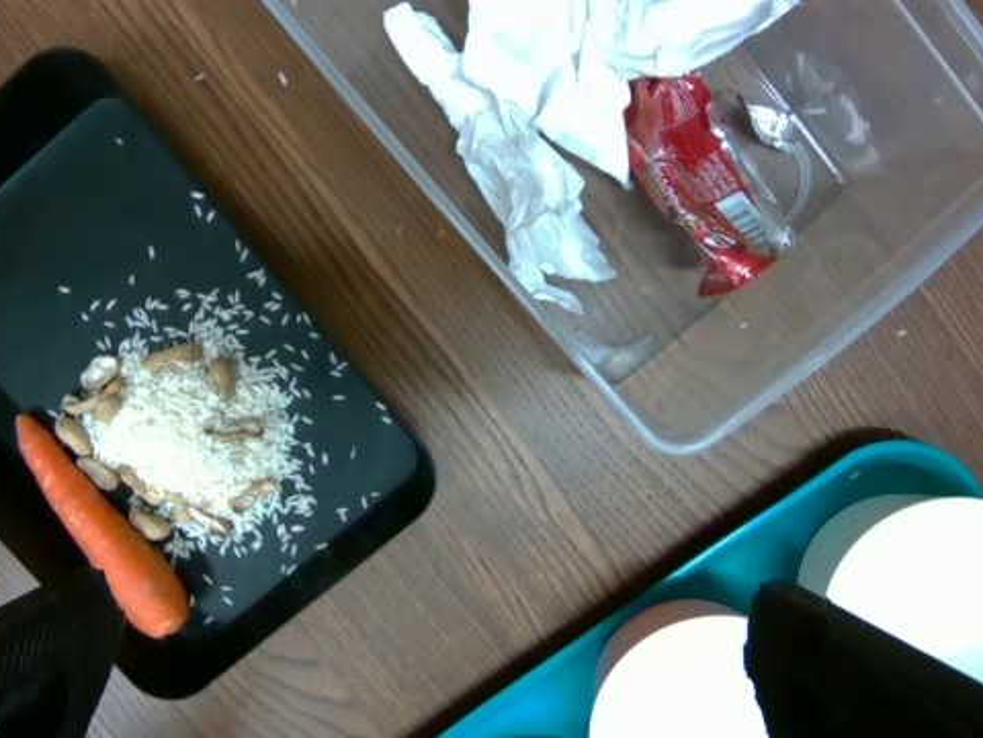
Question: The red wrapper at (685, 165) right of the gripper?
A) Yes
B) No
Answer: A

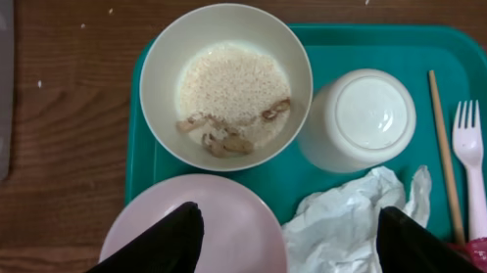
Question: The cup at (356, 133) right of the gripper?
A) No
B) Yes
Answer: B

